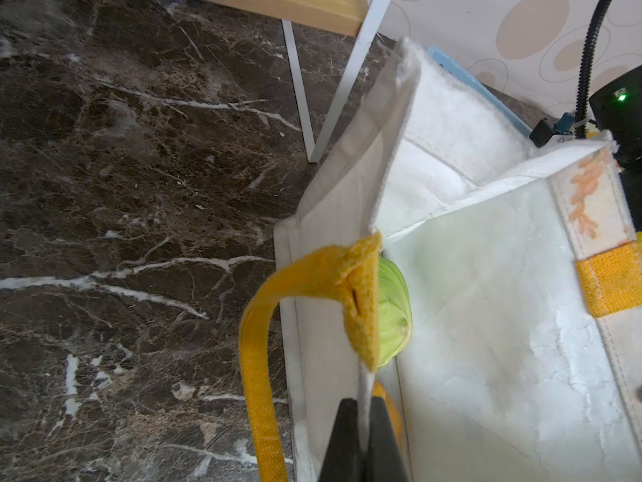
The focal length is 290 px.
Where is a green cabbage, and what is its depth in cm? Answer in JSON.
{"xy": [394, 296], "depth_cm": 24.5}
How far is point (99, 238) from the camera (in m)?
0.238
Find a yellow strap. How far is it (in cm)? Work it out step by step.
Location: (617, 278)
Edge pixels: (608, 250), (626, 309)
Span in the image = sqrt((626 - 608)^2 + (309 - 250)^2) = 62 px
Physical span: about 3.8 cm
Distance = focal length * physical span / span in the image = 290 * 3.8 / 62 = 17.8 cm
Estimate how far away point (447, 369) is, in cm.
27.6
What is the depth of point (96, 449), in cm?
20.6
